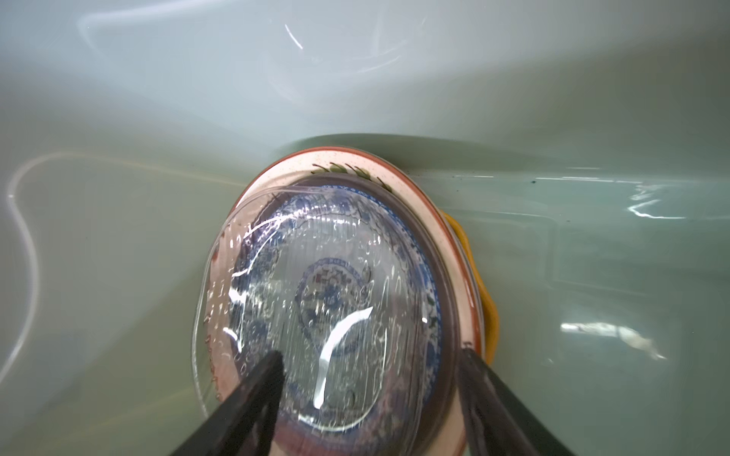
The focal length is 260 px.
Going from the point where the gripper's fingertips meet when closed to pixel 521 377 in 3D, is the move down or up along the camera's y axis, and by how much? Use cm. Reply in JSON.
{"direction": "down", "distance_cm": 3.6}

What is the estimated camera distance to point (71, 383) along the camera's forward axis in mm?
141

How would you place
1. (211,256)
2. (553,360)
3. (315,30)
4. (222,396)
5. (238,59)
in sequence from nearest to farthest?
(315,30) < (238,59) < (553,360) < (222,396) < (211,256)

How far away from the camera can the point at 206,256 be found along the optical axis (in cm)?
19.5

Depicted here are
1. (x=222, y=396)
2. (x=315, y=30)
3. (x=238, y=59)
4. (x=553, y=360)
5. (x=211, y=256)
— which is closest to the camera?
(x=315, y=30)

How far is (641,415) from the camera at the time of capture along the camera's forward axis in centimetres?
12.4

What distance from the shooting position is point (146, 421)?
0.170 m

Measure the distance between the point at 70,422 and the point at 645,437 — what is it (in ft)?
0.983

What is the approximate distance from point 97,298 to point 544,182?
0.880 feet

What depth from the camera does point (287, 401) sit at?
0.158 m

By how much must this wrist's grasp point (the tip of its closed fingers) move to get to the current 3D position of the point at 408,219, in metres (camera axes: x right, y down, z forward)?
(0.020, -0.050, 0.029)

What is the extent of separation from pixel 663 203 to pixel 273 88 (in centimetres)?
19.4

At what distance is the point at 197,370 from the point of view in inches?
7.77

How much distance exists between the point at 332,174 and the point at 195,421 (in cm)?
20.9

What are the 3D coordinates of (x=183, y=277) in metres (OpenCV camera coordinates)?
(-0.134, 0.040, 0.183)

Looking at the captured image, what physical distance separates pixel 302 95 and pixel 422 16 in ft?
0.209

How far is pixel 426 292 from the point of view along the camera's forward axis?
0.394ft

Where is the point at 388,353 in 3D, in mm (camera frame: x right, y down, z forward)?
(10, 67, 135)

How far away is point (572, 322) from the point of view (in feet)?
0.458

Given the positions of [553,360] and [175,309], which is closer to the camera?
[553,360]

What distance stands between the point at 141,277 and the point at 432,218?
0.184 meters

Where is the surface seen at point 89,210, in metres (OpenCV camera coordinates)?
(-0.155, -0.004, 0.141)

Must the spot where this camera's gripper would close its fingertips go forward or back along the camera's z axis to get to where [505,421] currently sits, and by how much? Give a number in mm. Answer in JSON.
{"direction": "back", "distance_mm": 36}

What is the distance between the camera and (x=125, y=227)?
0.505ft

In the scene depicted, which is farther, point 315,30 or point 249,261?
point 249,261

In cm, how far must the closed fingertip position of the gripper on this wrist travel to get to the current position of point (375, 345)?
4.8

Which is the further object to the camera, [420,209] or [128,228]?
[128,228]
